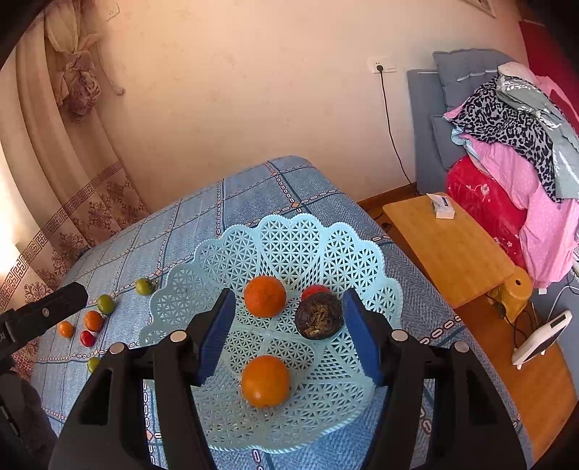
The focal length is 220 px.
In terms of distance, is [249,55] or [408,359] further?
[249,55]

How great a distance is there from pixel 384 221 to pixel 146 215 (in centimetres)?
129.6

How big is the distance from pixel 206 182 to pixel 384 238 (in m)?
1.098

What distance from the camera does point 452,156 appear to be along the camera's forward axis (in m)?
0.966

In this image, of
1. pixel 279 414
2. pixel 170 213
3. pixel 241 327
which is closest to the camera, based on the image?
pixel 279 414

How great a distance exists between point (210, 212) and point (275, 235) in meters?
0.230

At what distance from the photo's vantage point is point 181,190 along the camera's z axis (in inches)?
44.64

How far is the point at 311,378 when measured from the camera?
14.8 centimetres

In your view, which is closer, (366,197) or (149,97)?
(149,97)

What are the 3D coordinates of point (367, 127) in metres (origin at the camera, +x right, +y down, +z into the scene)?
(0.473, -0.640, 1.129)

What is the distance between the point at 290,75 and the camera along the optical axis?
900mm

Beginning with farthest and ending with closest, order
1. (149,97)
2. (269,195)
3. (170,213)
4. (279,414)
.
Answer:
1. (149,97)
2. (170,213)
3. (269,195)
4. (279,414)

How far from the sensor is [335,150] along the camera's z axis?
118.3cm

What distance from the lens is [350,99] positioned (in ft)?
3.349

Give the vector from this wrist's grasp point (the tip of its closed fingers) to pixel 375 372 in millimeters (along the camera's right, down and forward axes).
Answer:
(31, 13, -63)

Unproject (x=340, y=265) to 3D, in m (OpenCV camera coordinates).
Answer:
(0.050, 0.027, 0.200)

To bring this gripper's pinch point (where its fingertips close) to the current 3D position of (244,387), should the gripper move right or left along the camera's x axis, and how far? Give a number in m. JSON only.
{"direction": "left", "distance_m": 0.031}

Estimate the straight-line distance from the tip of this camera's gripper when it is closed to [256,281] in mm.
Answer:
71

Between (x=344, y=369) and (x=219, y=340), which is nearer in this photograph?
(x=219, y=340)

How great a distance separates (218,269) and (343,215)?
175 mm

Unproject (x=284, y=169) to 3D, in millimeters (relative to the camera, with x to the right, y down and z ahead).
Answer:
(-6, -141, 450)

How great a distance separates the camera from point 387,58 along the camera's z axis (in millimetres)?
873

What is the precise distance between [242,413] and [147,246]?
40.0cm

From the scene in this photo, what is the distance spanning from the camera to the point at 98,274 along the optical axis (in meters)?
0.379

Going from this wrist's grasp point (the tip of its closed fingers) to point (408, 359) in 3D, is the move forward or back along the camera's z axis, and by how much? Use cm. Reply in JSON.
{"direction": "back", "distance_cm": 7.0}

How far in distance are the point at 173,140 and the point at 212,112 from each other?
248 mm

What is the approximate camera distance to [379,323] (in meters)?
0.083
